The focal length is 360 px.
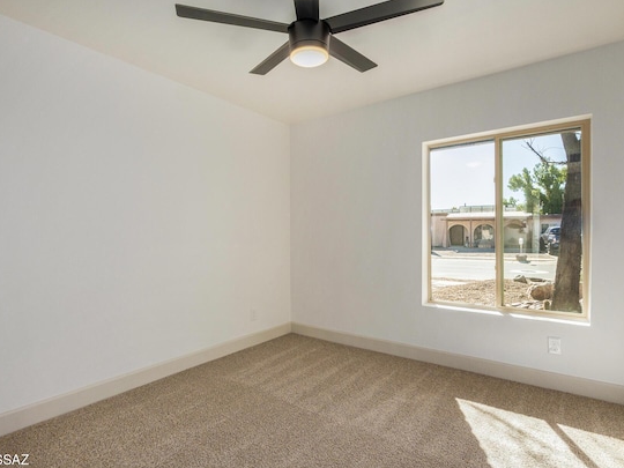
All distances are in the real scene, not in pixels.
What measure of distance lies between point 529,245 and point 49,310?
12.6ft

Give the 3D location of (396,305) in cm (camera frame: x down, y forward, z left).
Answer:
(75, 375, -88)

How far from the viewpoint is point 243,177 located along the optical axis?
397 centimetres

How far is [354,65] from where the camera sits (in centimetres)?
236

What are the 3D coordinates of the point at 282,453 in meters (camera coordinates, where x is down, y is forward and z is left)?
(1.28, 2.07, 0.17)

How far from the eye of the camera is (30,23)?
92.2 inches

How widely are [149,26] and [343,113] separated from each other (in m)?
2.29

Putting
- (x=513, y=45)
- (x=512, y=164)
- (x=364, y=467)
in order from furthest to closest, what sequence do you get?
1. (x=512, y=164)
2. (x=513, y=45)
3. (x=364, y=467)

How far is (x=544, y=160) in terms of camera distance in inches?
122

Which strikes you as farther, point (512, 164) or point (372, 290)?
point (372, 290)

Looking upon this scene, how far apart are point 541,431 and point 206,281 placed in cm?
292

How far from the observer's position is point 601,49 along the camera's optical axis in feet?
9.05

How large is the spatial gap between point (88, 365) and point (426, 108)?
371 centimetres

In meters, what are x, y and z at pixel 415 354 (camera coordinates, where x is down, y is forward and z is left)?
(1.20, 3.60, -1.03)

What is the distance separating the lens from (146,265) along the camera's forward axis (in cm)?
305

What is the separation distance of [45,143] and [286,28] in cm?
185

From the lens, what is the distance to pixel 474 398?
9.11ft

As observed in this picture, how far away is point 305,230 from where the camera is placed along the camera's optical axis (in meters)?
4.48

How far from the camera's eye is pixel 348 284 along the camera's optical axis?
4.10 metres

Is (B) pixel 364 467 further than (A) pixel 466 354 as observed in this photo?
No

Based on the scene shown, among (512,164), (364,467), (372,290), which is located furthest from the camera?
(372,290)

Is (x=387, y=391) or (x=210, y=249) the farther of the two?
(x=210, y=249)

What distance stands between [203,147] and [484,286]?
303cm
